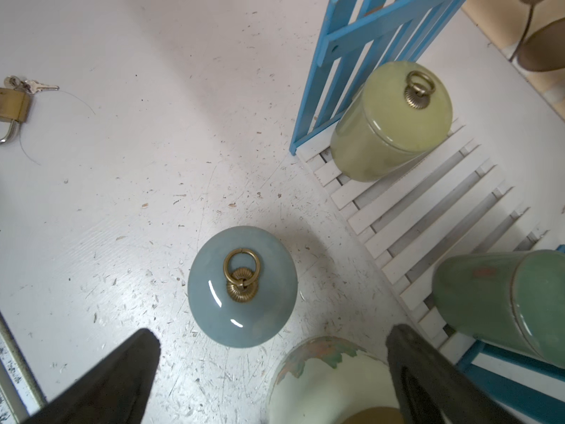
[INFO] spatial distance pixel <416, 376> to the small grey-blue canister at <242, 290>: 10.4 centimetres
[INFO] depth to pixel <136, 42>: 28.6 centimetres
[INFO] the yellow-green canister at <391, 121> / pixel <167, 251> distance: 23.9 centimetres
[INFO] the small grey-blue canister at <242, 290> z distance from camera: 15.9 centimetres
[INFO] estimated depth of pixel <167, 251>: 24.6 centimetres
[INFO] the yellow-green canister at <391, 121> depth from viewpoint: 19.3 centimetres
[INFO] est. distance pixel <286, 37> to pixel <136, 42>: 19.7 centimetres
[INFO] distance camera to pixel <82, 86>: 26.3 centimetres
